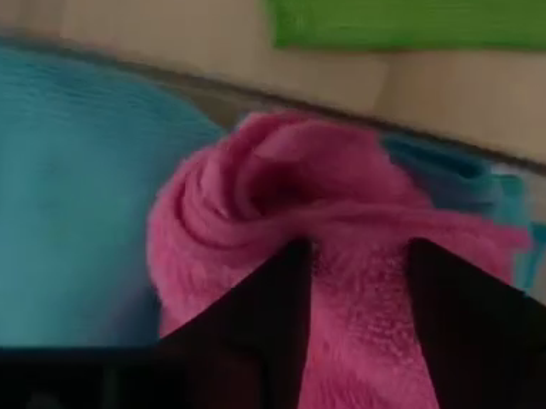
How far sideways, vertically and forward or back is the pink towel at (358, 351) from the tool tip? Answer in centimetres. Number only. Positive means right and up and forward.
[-0.1, -3.0, 0.5]
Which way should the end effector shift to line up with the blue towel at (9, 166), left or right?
left
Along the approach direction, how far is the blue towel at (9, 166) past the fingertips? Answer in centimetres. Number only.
5.3
